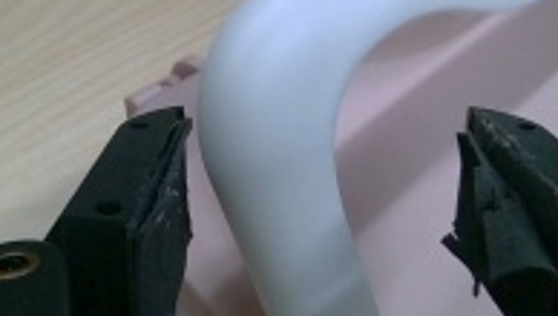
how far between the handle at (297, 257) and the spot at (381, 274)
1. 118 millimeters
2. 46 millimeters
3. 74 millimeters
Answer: 2. 46 millimeters
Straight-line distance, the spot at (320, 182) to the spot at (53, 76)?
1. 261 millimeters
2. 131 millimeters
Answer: 1. 261 millimeters
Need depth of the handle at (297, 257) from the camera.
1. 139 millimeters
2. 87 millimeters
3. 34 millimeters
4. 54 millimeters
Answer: 2. 87 millimeters
